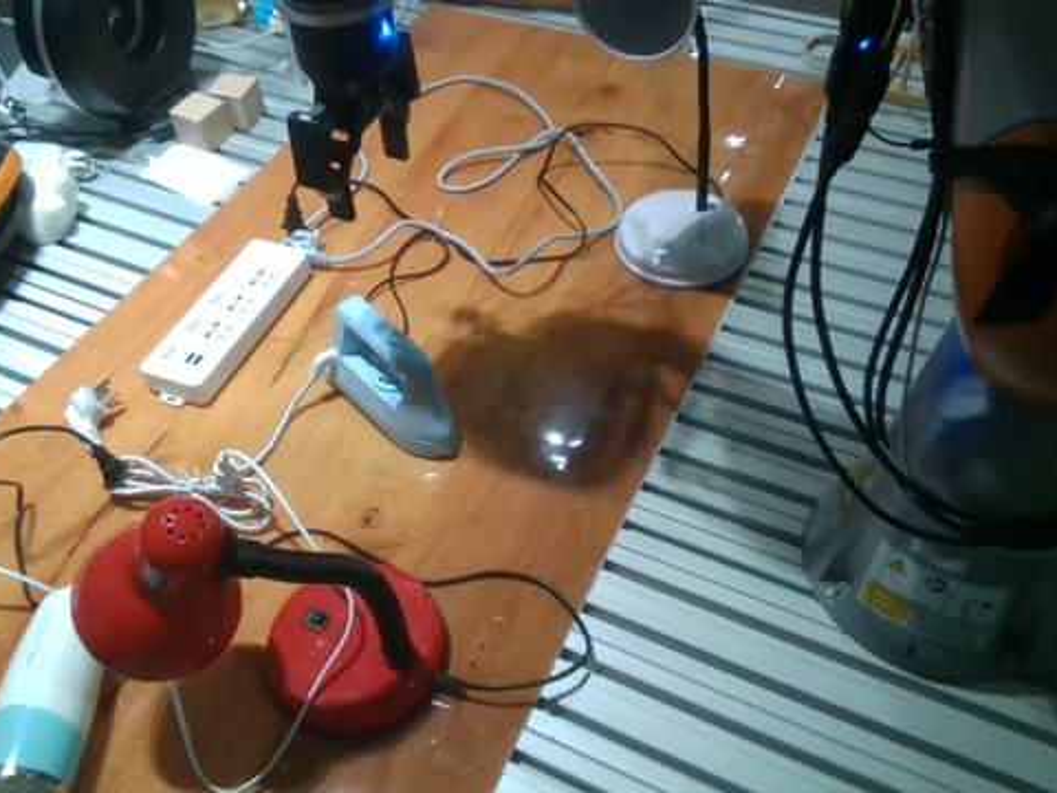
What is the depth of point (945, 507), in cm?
67.2
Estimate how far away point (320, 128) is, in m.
0.72
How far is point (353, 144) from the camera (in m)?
0.76
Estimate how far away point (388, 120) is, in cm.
83.8
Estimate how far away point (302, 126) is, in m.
0.73
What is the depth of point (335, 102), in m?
0.74
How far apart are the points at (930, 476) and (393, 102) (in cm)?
48.3
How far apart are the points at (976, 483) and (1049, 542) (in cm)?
6.3
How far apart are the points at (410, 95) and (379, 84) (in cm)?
6.7
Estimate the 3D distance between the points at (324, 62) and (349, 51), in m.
0.02
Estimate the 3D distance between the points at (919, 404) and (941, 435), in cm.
2.8
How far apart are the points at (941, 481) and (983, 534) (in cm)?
4.3
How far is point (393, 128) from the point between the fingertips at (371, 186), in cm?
5.2
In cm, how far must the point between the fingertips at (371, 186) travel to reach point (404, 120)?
6.1
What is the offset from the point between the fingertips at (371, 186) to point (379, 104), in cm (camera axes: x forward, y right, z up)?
-4.7, 1.3, 5.4
